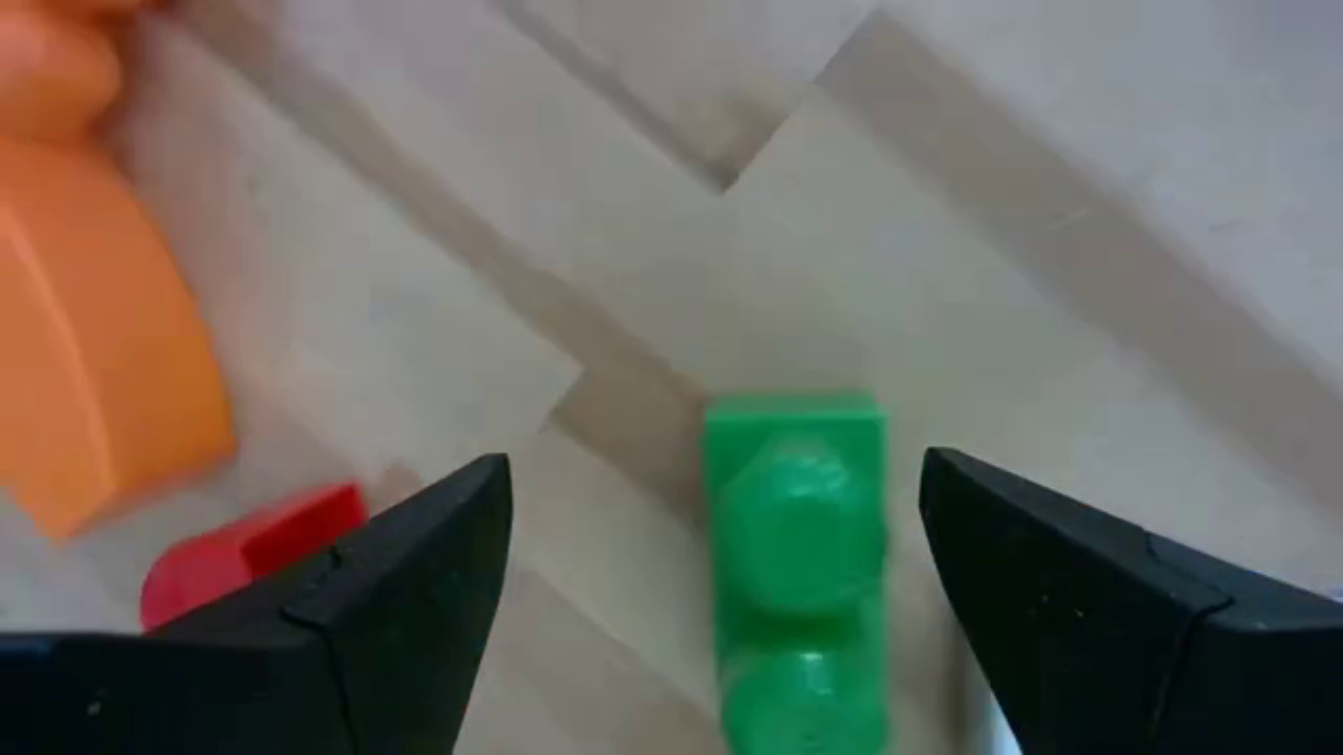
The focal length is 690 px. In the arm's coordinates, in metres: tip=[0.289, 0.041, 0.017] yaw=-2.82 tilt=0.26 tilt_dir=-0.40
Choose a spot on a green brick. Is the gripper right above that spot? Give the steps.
Green brick: pixel (794, 550)
Going straight down, the gripper lands at: (736, 492)
Gap right in the picture ≈ 0.009 m
Gap up in the picture ≈ -0.006 m
Picture right, in the arm's axes = (cos(yaw), sin(yaw)) = (cos(-2.82), sin(-2.82)) = (-0.949, -0.316)
Picture up, in the arm's axes = (-sin(yaw), cos(yaw)) = (0.316, -0.949)
Move = gap right × picture right + gap up × picture up = 0.009 × (-0.949, -0.316) + (-0.006) × (0.316, -0.949) = (-0.010, 0.003) m
Target = tip + move = (0.289, 0.041) + (-0.010, 0.003) = (0.279, 0.044) m
Distance to move = √((-0.010)² + 0.003²) = 0.010 m
Lined up (within 0.02 m)? 0.010 < 0.02, so yes
